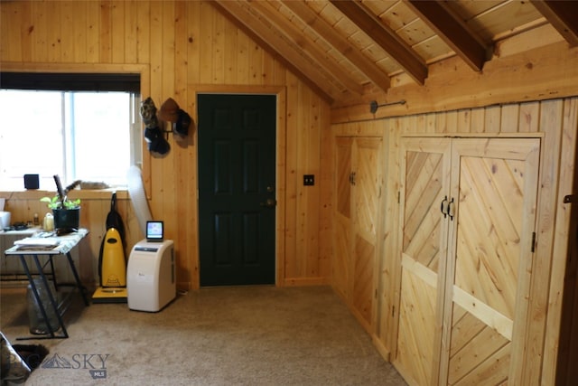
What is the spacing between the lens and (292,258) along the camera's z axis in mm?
5160

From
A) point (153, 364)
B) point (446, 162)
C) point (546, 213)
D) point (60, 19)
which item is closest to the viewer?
point (546, 213)

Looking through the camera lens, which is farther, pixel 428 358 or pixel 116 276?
pixel 116 276

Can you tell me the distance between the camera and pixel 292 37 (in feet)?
12.3

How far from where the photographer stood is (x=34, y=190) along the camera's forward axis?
472 cm

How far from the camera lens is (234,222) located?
16.5 feet

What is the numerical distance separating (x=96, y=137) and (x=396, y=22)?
3.50 metres

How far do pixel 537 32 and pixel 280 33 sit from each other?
103 inches

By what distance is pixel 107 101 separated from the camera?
491cm

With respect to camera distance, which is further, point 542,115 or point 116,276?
point 116,276

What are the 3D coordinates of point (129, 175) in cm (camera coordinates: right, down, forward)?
(-158, -17, 470)

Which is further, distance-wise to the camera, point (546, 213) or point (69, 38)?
point (69, 38)

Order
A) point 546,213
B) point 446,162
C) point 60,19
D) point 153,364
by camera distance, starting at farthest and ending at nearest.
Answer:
point 60,19, point 153,364, point 446,162, point 546,213

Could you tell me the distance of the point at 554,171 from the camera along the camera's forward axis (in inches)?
69.8

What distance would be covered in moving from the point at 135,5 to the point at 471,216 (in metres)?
3.83

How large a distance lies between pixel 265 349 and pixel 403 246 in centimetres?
134

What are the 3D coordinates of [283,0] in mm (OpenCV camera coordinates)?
(-39, -1272, 3135)

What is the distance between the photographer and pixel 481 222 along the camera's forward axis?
229 cm

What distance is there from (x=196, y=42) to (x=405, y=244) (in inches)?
117

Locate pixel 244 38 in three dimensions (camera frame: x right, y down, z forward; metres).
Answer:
(-0.45, -1.56, 4.80)

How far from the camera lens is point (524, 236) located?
1944 mm

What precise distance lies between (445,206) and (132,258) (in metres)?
2.93

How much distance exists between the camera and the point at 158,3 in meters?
4.66
